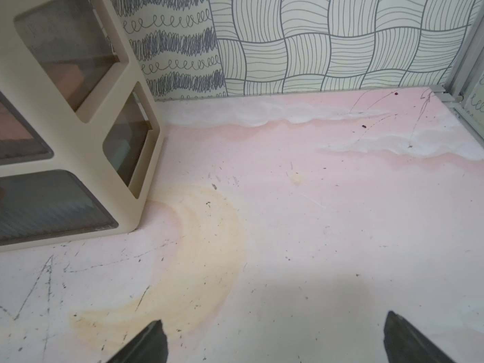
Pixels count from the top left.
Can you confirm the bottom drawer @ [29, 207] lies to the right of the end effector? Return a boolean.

False

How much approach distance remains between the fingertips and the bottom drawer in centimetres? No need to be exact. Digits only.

9

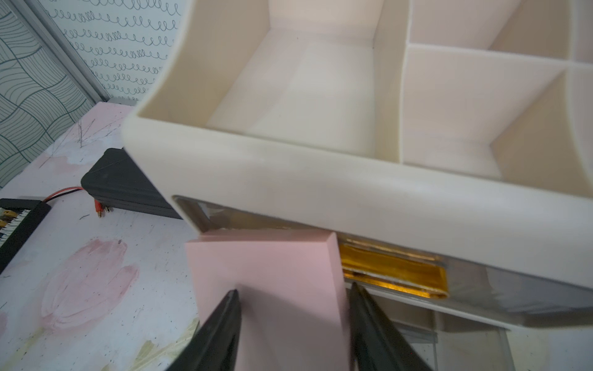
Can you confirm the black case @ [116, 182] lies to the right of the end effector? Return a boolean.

False

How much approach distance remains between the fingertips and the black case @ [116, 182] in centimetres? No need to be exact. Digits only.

19

